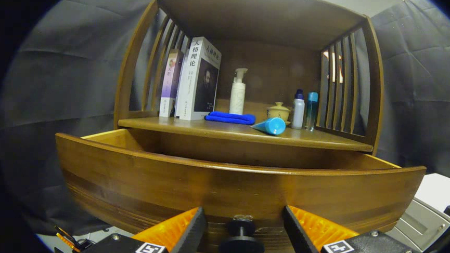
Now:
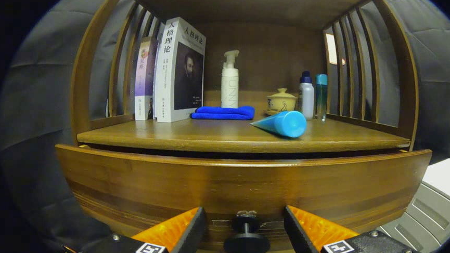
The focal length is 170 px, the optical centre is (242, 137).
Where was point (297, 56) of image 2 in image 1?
[296, 75]
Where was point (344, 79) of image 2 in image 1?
[332, 97]
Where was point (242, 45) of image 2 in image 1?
[250, 63]
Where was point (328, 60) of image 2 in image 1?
[321, 80]
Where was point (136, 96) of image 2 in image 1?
[162, 97]
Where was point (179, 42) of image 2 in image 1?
[202, 58]
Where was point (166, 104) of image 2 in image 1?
[188, 106]
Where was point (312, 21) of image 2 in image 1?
[312, 44]
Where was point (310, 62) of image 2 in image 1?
[307, 80]
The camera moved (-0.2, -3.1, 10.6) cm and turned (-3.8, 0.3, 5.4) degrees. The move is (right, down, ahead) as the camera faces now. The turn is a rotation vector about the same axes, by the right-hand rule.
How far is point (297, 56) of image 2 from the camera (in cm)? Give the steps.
In image 1: (296, 75)
Lens distortion: too large to triangulate
Depth ≈ 48.6 cm
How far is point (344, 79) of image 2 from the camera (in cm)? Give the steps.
In image 1: (332, 97)
Lens distortion: too large to triangulate
Depth ≈ 38.8 cm
